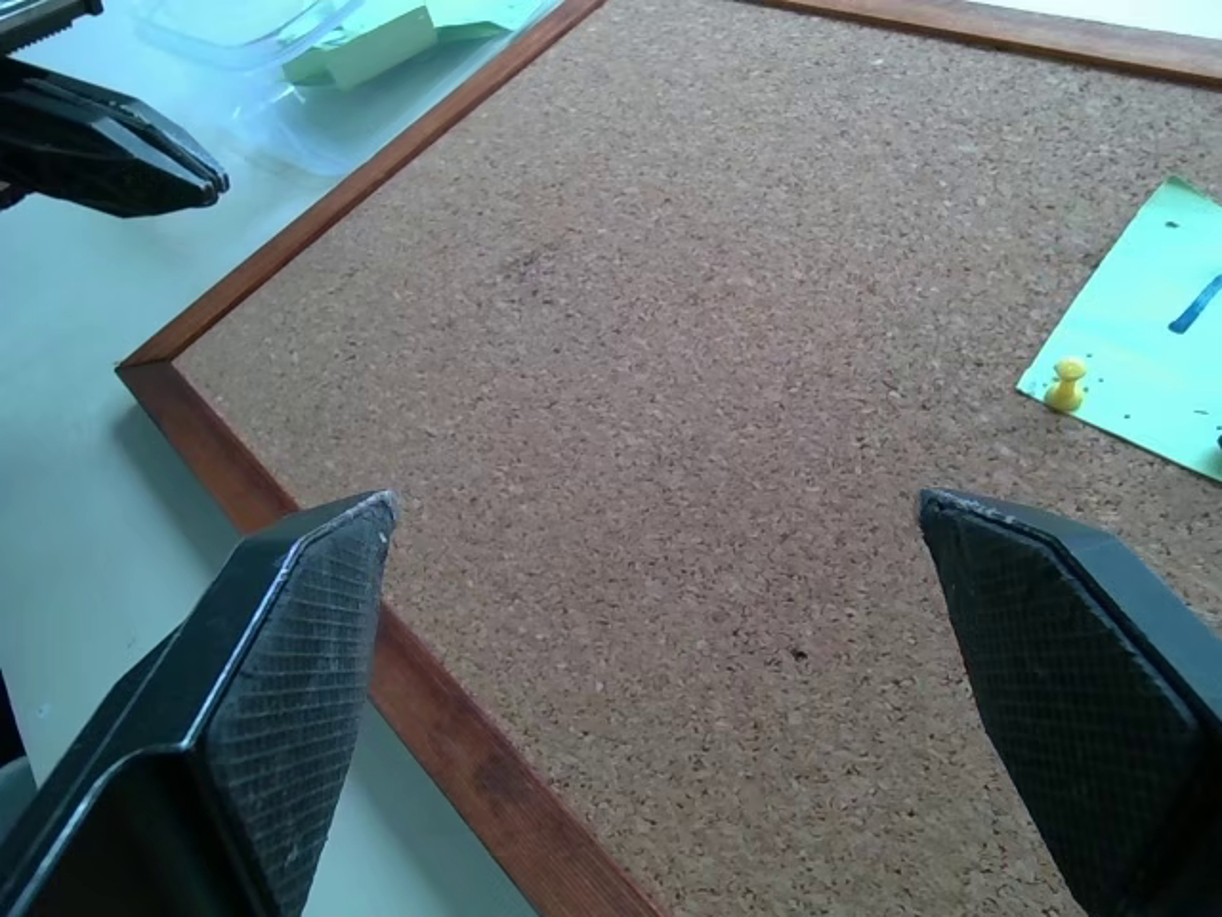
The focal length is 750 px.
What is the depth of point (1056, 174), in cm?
21.1
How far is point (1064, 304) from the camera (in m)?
0.188
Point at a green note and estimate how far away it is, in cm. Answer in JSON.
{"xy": [1142, 323], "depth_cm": 17.8}
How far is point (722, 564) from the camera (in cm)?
17.6
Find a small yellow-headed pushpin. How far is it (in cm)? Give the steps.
Position in the image: (1066, 392)
Edge pixels: (1063, 409), (1067, 358)
Apparent size = sqrt((1067 - 1063)^2 + (409 - 358)^2) = 51 px
Actual size ≈ 1.2 cm
Depth = focal length * actual size / apparent size = 750 * 1.2 / 51 = 17.6 cm
